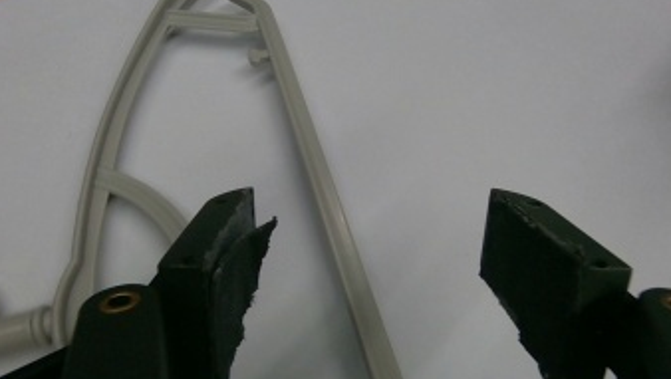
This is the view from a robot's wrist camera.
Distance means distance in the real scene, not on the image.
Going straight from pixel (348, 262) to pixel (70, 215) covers 12 cm.
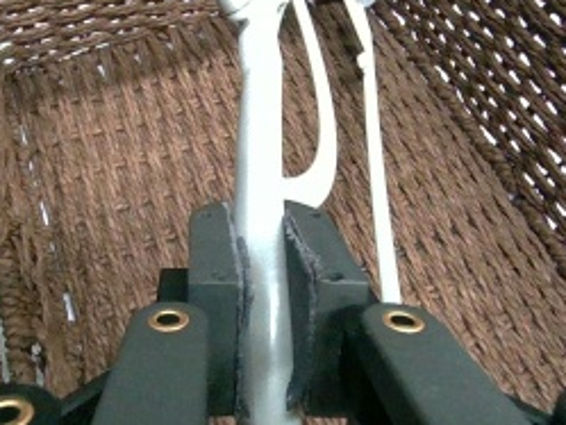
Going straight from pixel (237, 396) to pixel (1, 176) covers 16 cm.
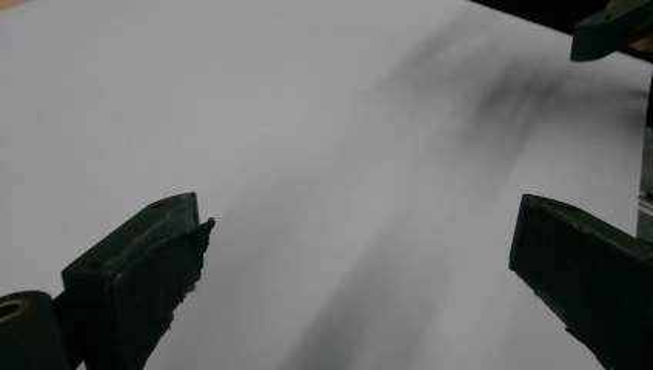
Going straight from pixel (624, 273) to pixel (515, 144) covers 22 cm.
